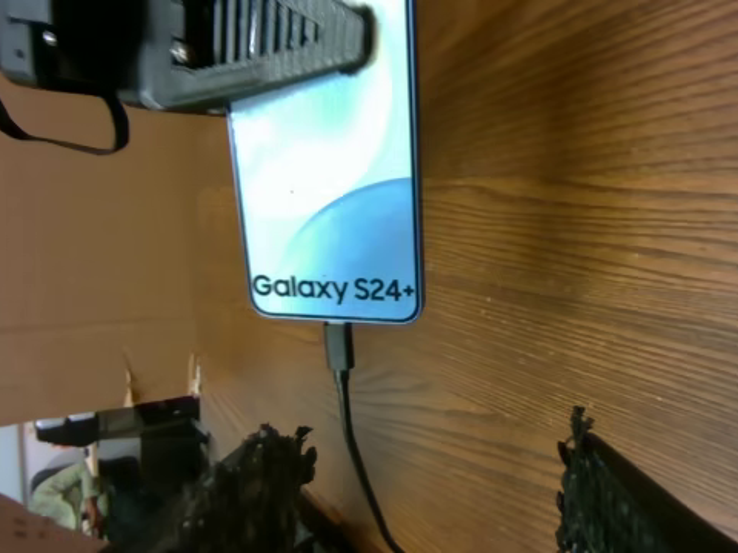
Relative to the gripper's current aim, how far over and up or down is the phone?
(1) left 4.3 cm / up 4.1 cm
(2) left 4.3 cm / down 4.1 cm
(3) right 4.3 cm / up 4.1 cm
(4) right 4.3 cm / down 4.1 cm
1
What's the approach-axis offset to the phone from the fingertips?
(1) 11.8 cm
(2) 3.1 cm
(3) 23.0 cm
(4) 6.1 cm
1
